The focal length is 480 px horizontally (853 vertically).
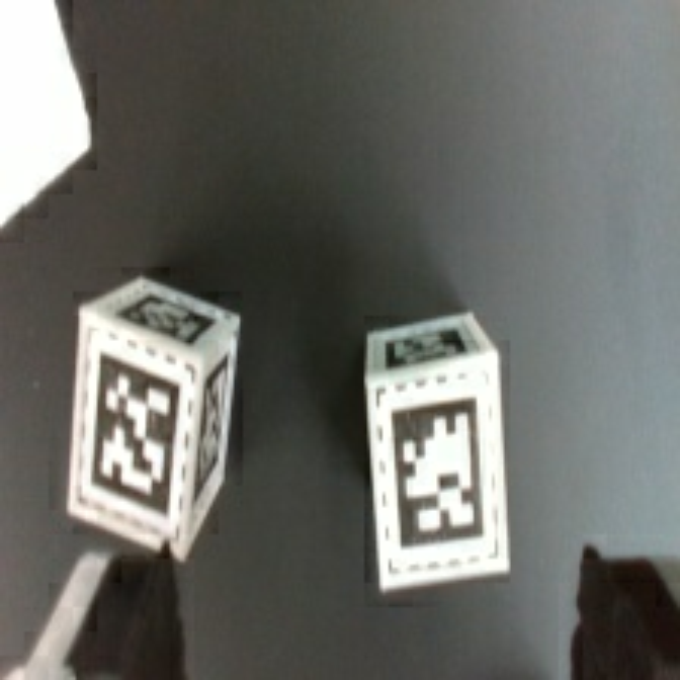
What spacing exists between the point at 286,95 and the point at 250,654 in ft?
0.325

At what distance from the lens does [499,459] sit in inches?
4.42

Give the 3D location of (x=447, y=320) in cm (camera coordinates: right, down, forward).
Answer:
(3.0, -0.2, 13.9)

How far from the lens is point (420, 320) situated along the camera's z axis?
0.140 meters

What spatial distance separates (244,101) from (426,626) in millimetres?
105

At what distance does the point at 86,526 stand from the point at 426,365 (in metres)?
0.114

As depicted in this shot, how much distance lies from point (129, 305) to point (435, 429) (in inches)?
3.22

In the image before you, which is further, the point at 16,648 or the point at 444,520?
the point at 16,648

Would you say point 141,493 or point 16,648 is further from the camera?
point 16,648

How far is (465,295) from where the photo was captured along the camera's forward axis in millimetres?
139

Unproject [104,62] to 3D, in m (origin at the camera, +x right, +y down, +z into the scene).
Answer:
(-0.069, -0.044, 0.139)

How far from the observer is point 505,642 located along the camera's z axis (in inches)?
5.85

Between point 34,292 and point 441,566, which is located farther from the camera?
point 34,292

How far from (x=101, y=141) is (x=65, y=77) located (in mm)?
14

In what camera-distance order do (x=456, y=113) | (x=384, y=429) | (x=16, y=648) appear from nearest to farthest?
1. (x=384, y=429)
2. (x=456, y=113)
3. (x=16, y=648)

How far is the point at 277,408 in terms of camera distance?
0.479ft

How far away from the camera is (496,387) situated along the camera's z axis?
0.362ft

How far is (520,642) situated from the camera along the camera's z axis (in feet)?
0.486

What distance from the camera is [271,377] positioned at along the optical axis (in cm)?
14.5

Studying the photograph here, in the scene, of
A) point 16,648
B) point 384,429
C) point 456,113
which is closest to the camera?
point 384,429

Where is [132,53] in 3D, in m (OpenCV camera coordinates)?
(-0.061, -0.045, 0.138)

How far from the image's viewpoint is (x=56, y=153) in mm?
142

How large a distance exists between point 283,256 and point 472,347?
0.185 ft
